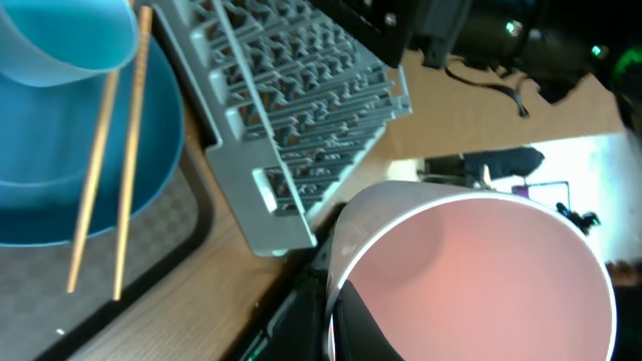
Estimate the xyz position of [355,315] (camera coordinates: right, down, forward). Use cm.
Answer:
(0.7, 2.9, 7.1)

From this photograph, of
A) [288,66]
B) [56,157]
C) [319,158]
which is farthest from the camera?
[319,158]

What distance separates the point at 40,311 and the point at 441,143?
0.84 m

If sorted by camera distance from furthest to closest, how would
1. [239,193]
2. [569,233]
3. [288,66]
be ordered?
[288,66] → [239,193] → [569,233]

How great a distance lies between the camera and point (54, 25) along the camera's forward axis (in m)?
0.25

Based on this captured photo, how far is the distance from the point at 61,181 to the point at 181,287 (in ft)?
0.50

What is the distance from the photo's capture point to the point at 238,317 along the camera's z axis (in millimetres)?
404

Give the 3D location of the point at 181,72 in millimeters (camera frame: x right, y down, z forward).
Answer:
(-147, -112, 335)

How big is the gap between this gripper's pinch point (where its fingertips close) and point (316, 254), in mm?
429

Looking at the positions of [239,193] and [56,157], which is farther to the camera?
[239,193]

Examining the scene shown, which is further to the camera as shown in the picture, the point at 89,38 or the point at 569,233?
the point at 89,38

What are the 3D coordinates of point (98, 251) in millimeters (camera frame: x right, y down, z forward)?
(-193, 61, 277)

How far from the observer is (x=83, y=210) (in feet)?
0.73

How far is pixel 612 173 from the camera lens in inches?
96.70

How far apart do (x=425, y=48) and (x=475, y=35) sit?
0.129 ft

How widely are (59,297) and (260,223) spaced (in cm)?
19.9

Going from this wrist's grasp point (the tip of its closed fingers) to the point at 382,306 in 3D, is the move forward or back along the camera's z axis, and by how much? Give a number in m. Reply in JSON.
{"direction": "forward", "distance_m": 0.051}

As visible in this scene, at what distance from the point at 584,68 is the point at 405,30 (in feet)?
0.43

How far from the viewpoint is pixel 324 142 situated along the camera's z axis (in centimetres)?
43.9

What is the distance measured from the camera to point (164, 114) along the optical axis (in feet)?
0.98

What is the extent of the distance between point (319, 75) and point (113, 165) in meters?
0.38

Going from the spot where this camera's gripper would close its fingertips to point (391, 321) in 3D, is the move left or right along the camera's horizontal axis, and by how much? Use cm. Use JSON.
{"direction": "right", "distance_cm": 3.1}

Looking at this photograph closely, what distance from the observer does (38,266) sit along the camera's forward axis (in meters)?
0.24

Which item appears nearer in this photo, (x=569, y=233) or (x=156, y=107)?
(x=569, y=233)

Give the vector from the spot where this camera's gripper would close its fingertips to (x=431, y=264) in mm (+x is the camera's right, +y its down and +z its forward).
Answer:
(50, 4, 53)

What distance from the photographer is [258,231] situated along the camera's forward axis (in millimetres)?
406

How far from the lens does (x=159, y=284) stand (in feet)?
1.01
